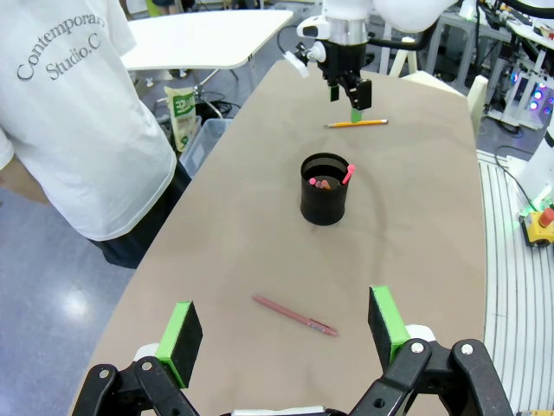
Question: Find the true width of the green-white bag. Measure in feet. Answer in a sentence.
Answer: That'd be about 0.5 ft.

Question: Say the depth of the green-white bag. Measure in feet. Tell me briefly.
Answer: 6.1 ft.

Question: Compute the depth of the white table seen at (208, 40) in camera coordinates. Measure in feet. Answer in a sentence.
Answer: It's about 3.6 ft away.

